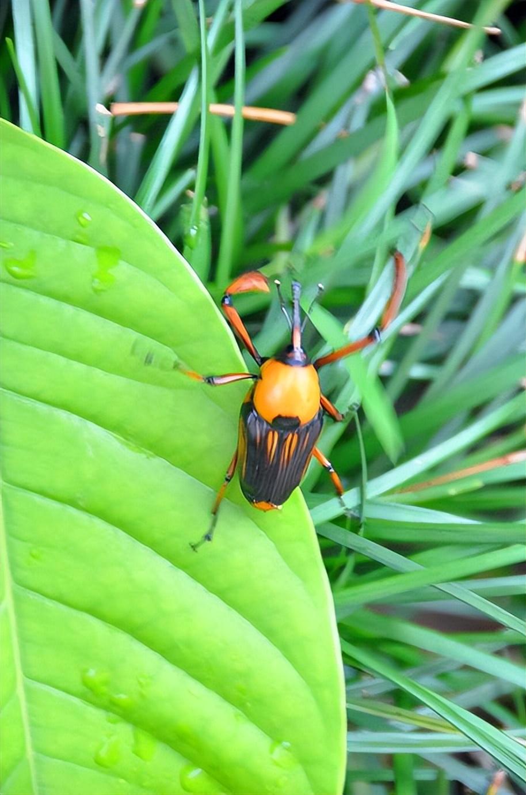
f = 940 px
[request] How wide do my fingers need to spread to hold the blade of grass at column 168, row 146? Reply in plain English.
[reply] In reality, the blade of grass at column 168, row 146 is 0.2 in wide.
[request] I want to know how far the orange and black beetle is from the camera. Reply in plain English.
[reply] Relative to the camera, the orange and black beetle sits at a depth of 8.4 in.
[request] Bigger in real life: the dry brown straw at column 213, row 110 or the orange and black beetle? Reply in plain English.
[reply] Judging true size, the larger of the dry brown straw at column 213, row 110 and the orange and black beetle is the orange and black beetle.
